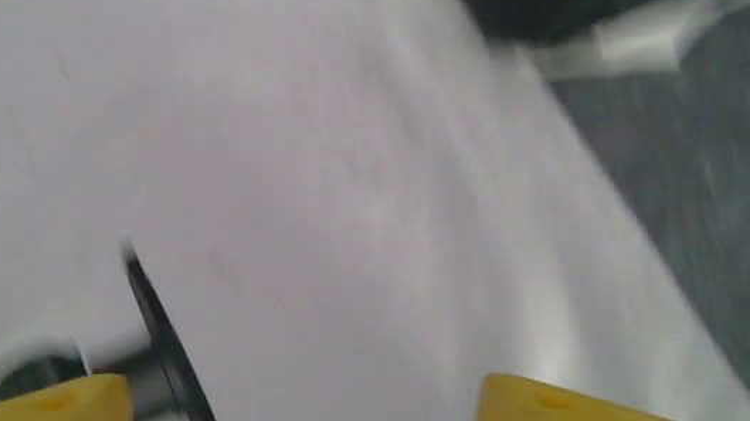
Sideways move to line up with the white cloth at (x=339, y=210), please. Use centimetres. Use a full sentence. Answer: With respect to the gripper tips, the lateral displacement of the white cloth at (x=339, y=210) is 1.6 centimetres to the right.
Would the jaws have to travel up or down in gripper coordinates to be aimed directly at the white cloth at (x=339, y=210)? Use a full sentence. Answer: In the gripper frame, pointing straight at the white cloth at (x=339, y=210) requires the gripper to move down.
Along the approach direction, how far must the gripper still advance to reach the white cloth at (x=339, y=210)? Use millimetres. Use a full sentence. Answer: Moving straight along its axis, the tool tip reaches the level of the white cloth at (x=339, y=210) after 148 millimetres.
